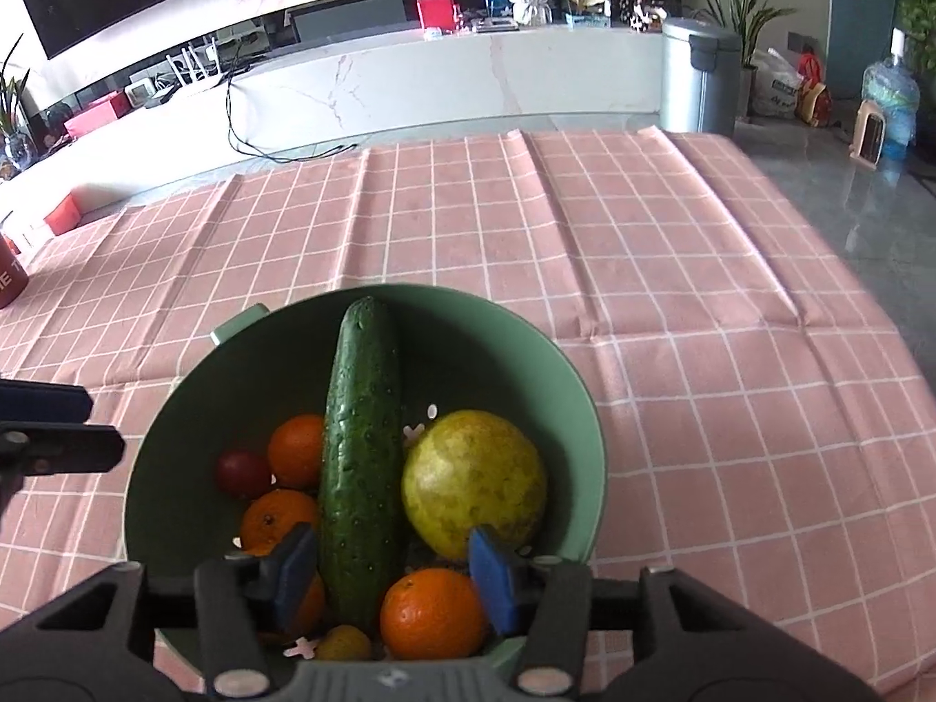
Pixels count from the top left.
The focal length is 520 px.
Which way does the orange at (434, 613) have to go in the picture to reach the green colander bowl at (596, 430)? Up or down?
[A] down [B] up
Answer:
[B] up
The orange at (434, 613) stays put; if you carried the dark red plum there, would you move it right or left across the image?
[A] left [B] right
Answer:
[B] right
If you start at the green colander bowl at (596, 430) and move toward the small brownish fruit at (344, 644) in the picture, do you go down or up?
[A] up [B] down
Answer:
[B] down
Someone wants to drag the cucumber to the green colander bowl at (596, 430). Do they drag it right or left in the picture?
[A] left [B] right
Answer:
[B] right
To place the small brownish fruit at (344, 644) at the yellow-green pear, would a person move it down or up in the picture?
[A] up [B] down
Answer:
[A] up
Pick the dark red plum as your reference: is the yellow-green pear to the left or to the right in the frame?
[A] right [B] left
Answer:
[A] right
